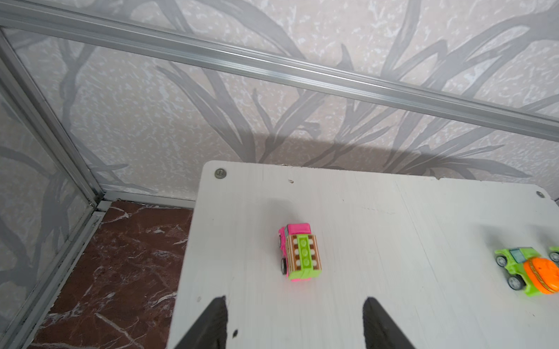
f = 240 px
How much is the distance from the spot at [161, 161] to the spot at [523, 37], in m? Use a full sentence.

Taking depth into account, the spot at [161, 161] and the spot at [523, 37] are 0.699 m apart.

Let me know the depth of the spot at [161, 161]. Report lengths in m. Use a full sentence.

The range from the camera to the spot at [161, 161] is 0.568 m.

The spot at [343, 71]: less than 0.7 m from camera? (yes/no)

Yes

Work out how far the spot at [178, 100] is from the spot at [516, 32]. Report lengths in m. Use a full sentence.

Going straight from the spot at [178, 100] to the spot at [516, 32] covers 0.553 m.

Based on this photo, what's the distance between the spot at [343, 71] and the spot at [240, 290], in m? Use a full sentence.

In the real scene, the spot at [343, 71] and the spot at [240, 290] are separated by 0.332 m, point to point.

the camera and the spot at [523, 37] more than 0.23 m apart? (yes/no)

Yes

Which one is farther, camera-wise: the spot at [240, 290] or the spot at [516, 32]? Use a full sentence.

Of the two, the spot at [240, 290] and the spot at [516, 32], the farther is the spot at [516, 32].

